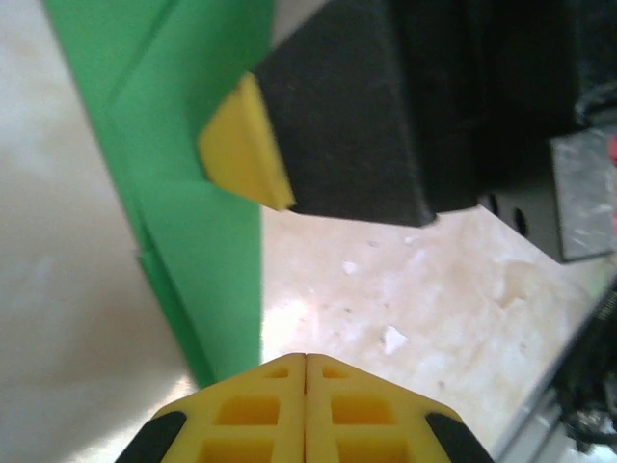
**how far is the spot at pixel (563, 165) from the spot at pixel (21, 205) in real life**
About 0.12m

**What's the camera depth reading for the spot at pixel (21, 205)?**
About 0.10m

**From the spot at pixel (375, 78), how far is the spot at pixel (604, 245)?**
About 0.05m

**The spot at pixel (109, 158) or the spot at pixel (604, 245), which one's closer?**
The spot at pixel (604, 245)

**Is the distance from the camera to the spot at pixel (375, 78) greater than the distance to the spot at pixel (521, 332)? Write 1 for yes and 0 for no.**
0

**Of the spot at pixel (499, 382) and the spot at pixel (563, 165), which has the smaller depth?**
The spot at pixel (563, 165)

